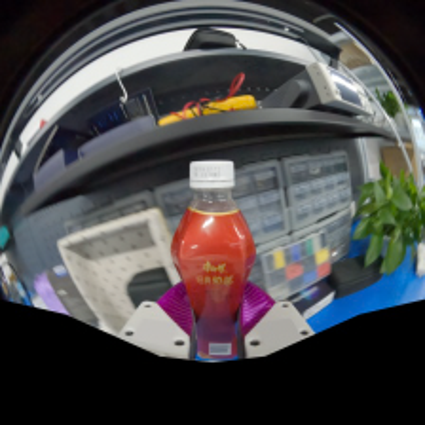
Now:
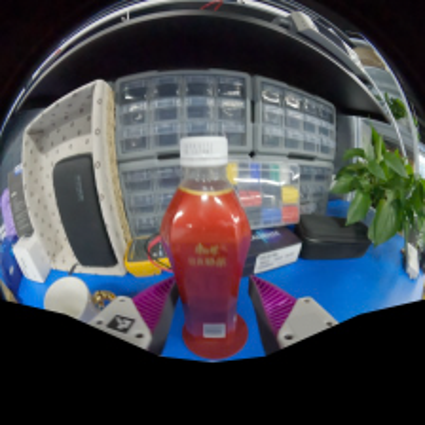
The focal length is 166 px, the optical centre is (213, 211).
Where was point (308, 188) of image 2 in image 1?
[334, 238]
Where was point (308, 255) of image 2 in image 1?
[340, 295]
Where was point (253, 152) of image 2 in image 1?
[290, 232]
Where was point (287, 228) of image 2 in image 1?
[323, 282]
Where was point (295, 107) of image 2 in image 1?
[317, 174]
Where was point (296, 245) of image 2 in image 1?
[331, 293]
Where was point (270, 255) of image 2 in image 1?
[313, 307]
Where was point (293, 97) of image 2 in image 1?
[314, 166]
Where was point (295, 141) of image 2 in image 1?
[320, 208]
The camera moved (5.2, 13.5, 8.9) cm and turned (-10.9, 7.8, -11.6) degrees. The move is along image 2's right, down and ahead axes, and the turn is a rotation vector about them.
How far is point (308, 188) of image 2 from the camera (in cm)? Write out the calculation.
Match in image 1: (334, 238)
Lens distortion: too large to triangulate
Depth ≈ 40.5 cm
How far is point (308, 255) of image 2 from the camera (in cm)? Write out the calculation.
Match in image 1: (340, 295)
Lens distortion: too large to triangulate
Depth ≈ 29.9 cm
